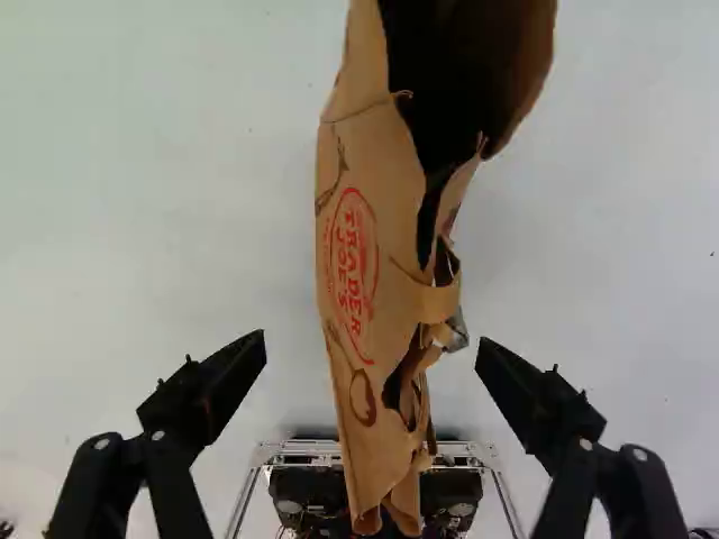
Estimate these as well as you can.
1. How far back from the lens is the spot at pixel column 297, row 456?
615 mm.
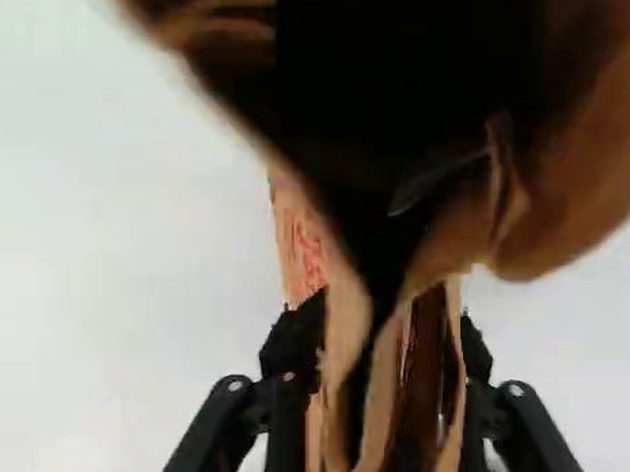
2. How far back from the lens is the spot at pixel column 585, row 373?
417 mm.
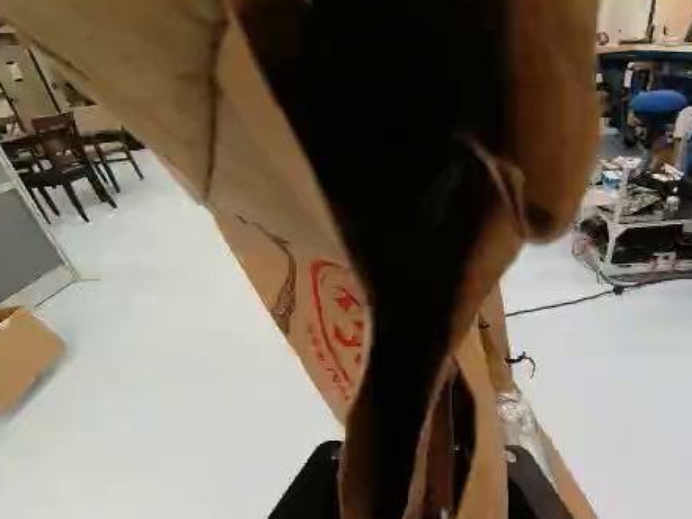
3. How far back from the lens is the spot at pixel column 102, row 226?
3957 mm.
